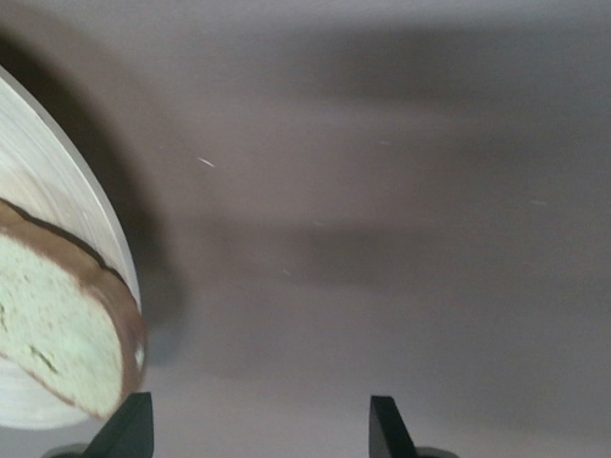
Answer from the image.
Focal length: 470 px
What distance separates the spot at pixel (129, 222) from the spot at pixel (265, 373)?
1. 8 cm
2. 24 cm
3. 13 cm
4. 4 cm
3
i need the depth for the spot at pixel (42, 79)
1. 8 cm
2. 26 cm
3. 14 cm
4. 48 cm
2
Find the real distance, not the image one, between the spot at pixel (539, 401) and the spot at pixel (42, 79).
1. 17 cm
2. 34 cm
2
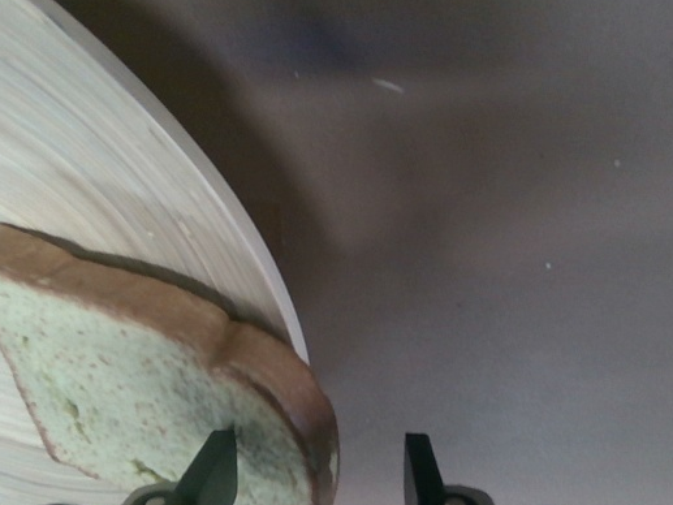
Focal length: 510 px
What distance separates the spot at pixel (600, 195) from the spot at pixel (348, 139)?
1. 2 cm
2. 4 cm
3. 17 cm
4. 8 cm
4
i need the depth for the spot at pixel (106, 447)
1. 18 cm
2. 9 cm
1
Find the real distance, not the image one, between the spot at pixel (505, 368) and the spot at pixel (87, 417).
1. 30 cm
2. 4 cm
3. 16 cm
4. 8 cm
3
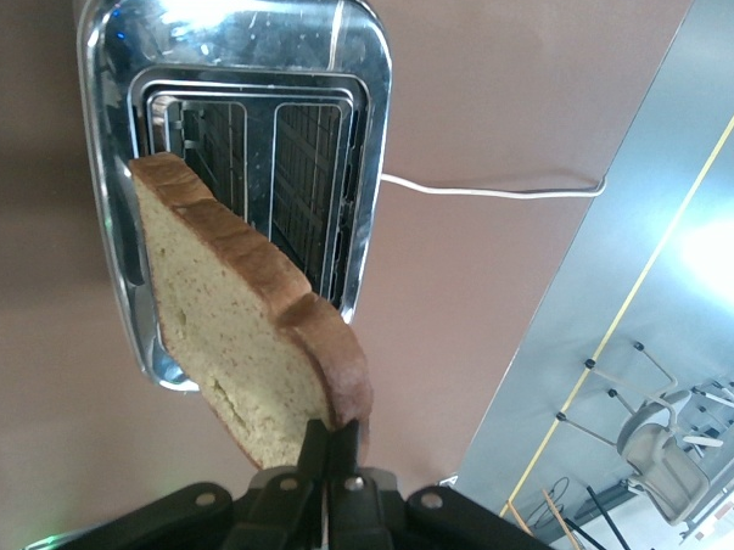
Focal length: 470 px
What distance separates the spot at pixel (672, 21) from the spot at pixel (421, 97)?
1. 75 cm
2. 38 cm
2
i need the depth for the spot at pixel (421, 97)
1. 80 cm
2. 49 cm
2
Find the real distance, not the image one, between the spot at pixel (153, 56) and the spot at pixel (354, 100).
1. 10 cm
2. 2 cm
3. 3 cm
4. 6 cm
1
